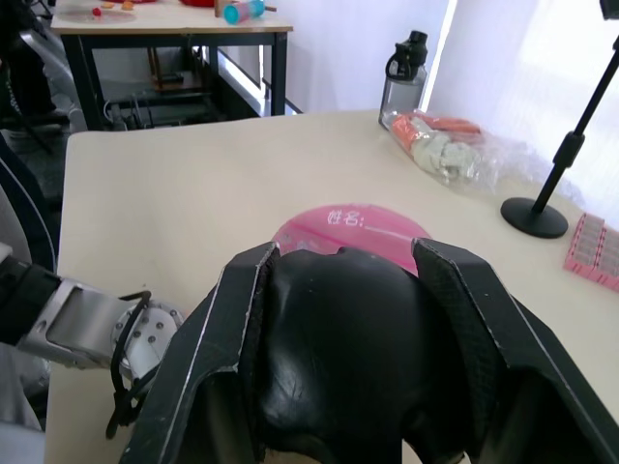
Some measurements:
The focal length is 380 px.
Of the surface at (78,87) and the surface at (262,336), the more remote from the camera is the surface at (78,87).
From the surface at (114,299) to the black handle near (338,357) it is 30.2 cm.
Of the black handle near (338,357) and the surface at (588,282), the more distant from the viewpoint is the surface at (588,282).
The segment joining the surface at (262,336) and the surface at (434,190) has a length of 65.1 cm.
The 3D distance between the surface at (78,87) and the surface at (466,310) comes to 160.3 cm.
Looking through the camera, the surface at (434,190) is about 67.1 cm away.
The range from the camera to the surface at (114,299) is 31.3 cm.
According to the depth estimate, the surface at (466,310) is 6.5 cm from the camera.
